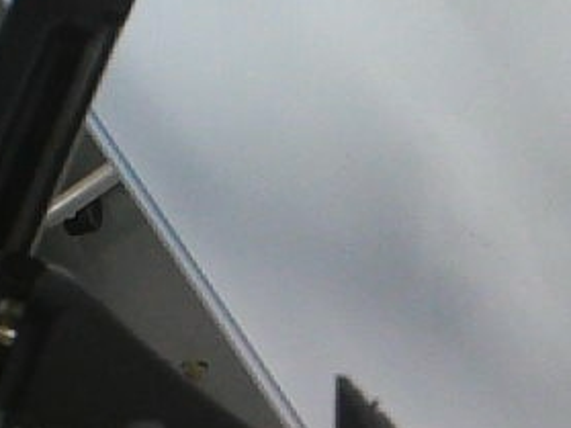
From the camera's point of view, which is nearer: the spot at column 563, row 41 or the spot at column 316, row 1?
the spot at column 563, row 41
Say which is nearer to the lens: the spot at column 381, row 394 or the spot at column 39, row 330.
the spot at column 39, row 330
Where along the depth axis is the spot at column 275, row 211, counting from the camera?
about 456 millimeters
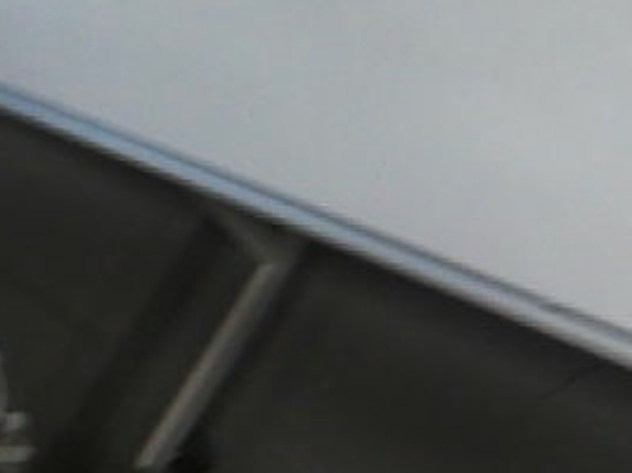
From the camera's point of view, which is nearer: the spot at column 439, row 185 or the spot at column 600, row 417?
the spot at column 439, row 185
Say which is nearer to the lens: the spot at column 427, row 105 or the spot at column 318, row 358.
the spot at column 427, row 105
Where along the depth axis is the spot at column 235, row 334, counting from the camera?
about 1355 millimeters
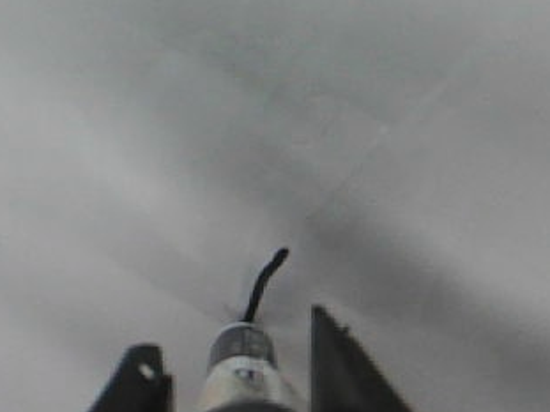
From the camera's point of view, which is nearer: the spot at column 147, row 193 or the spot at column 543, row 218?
the spot at column 543, row 218
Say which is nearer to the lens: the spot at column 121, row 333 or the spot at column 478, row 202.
the spot at column 478, row 202
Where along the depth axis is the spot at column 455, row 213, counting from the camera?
about 169 millimeters
